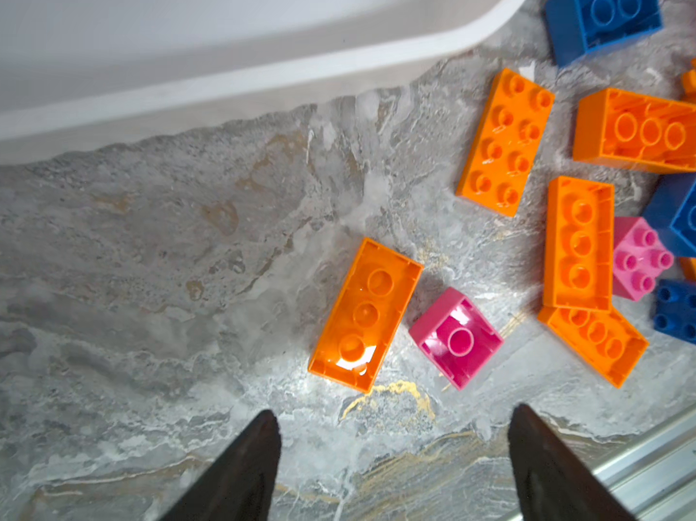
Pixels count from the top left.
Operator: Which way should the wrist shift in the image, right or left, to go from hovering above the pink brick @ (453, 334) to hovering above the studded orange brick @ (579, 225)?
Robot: Right.
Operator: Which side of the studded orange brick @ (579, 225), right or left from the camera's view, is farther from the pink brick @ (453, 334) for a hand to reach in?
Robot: Right.
